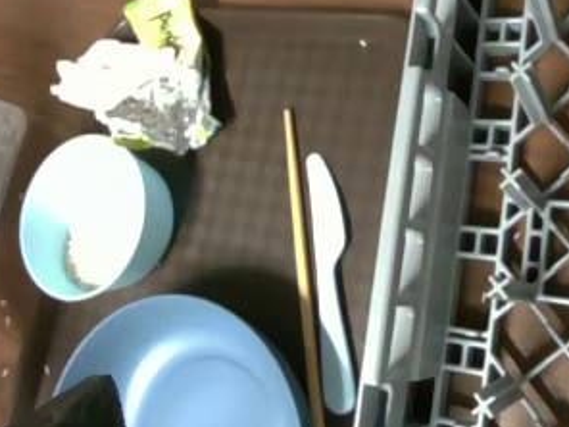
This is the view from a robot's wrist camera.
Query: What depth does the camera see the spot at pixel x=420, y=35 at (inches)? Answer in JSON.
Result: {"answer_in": 12.5}
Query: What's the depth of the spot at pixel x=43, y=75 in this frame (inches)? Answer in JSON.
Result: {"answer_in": 23.8}
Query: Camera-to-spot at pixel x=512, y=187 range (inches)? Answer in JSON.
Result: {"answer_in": 12.6}
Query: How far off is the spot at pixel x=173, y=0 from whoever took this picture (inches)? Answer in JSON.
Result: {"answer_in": 19.7}
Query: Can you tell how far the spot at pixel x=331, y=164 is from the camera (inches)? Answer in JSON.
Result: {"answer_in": 17.1}
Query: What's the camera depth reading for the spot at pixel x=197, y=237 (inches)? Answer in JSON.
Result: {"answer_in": 19.0}
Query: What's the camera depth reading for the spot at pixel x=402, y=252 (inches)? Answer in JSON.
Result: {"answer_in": 12.2}
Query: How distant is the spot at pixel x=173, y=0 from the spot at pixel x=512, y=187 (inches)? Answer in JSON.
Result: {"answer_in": 12.3}
